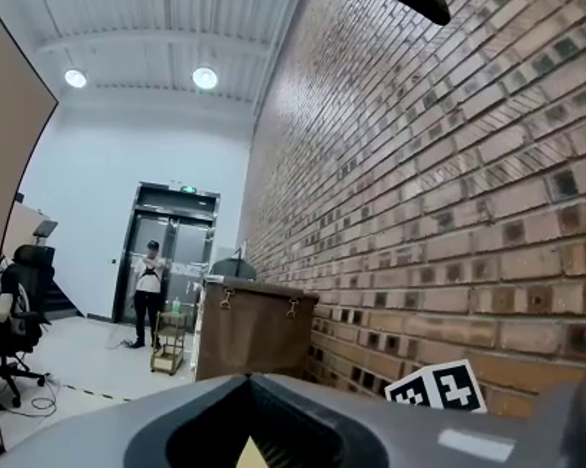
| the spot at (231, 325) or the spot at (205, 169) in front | the spot at (231, 325) |
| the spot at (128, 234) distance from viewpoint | 12.0 feet |
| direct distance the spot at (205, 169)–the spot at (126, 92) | 10.6 feet |
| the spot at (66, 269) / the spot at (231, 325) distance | 16.2 feet |
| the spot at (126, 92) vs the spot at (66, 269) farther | the spot at (126, 92) |
